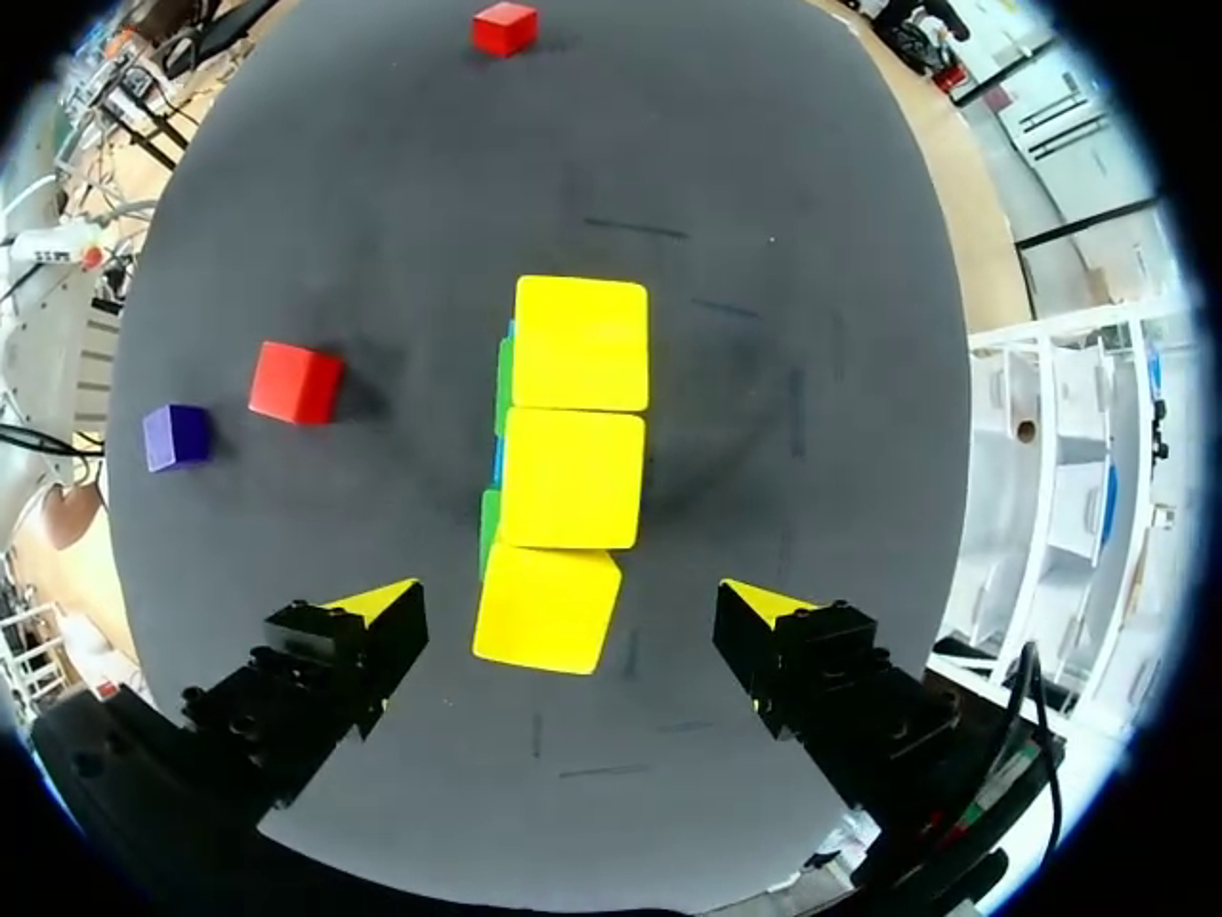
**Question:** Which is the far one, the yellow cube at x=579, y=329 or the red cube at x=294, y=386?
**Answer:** The red cube.

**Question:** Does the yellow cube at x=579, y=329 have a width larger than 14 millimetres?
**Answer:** Yep.

